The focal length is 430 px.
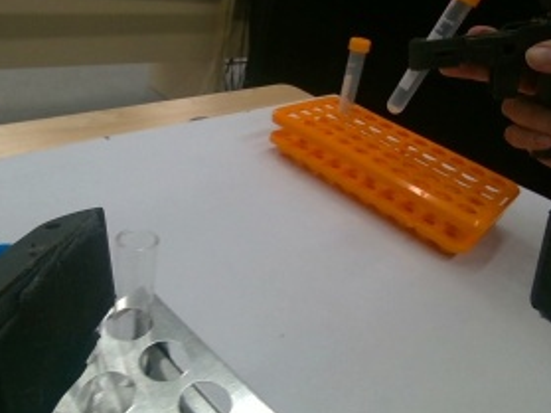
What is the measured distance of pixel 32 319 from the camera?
0.064 metres

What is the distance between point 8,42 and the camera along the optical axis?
1.343 metres

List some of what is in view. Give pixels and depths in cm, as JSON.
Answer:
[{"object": "orange rack", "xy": [395, 170], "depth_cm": 40.4}]

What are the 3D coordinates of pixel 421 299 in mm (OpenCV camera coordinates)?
(114, 73, 332)

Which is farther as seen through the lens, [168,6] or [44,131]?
[168,6]

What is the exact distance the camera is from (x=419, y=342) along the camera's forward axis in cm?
29.4

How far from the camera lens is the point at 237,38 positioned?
1851mm

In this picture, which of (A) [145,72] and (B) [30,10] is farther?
(A) [145,72]

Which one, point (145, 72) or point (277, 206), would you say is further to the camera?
point (145, 72)

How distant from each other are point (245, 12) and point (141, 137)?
1.528m

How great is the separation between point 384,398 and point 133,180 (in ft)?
0.894

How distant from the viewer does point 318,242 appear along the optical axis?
367 mm

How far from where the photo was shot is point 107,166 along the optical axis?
15.61 inches

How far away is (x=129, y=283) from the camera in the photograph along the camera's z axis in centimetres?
16.1

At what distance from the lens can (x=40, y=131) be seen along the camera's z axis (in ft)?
1.511

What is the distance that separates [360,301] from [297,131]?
203mm

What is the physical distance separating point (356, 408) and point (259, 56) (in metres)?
1.416

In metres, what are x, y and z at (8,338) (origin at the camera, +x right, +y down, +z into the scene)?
(-0.037, 0.018, 0.058)
